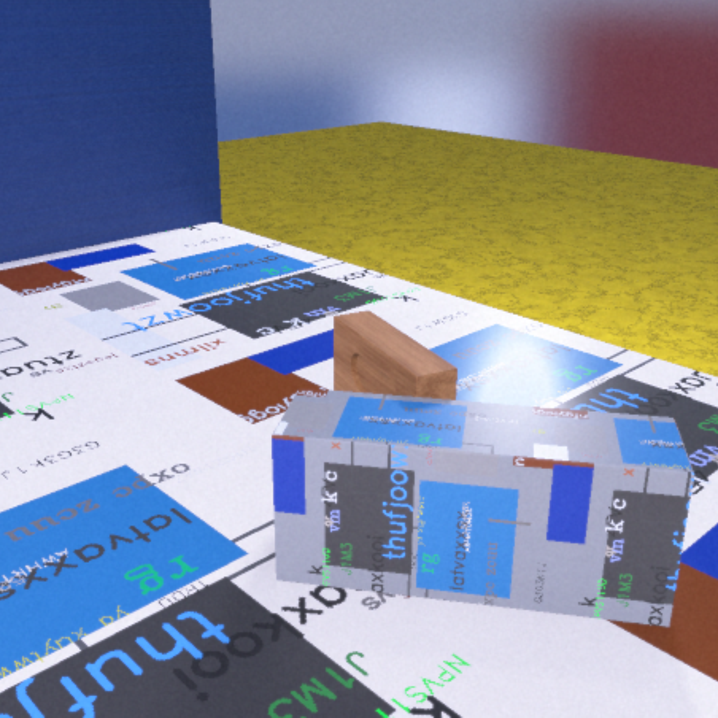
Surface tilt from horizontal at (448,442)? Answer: About 1 deg.
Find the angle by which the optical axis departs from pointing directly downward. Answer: About 67 deg.
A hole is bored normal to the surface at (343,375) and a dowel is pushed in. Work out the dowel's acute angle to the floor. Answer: About 1 deg.
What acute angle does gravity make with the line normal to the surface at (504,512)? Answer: About 90 deg.
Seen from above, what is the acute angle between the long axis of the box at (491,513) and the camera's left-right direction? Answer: About 10 deg.
